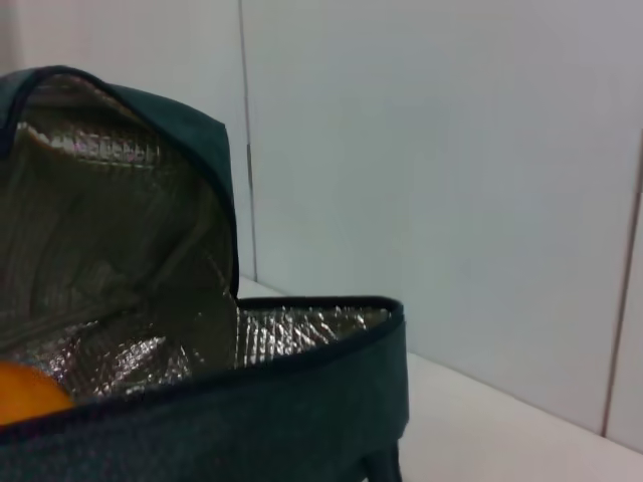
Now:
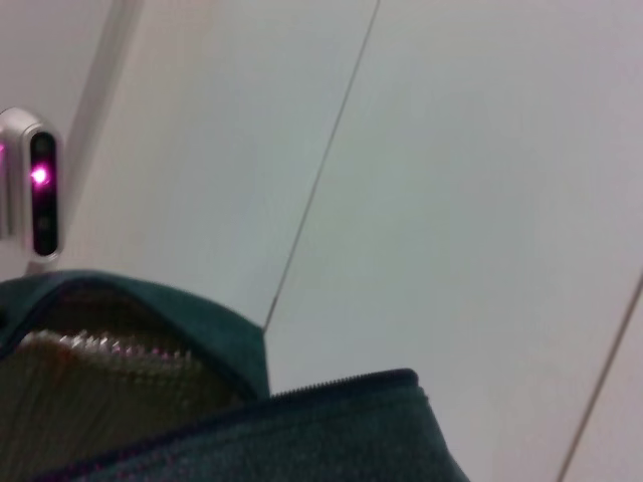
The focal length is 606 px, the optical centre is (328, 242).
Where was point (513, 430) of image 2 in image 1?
[562, 174]
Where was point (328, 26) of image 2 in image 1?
out of view
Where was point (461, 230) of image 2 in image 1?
out of view
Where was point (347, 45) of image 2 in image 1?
out of view
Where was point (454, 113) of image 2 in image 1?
out of view
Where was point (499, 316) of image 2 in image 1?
[503, 38]
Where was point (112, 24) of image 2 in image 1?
out of view
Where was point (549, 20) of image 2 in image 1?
out of view
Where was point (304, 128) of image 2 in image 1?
out of view
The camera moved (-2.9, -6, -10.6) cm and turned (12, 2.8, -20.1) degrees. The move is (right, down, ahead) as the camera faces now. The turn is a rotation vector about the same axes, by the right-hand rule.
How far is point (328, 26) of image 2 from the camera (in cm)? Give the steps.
In image 1: out of view, so can't triangulate
Depth by eye ≈ 64.4 cm
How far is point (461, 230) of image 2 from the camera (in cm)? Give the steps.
In image 1: out of view, so can't triangulate
Depth by eye ≈ 49.5 cm
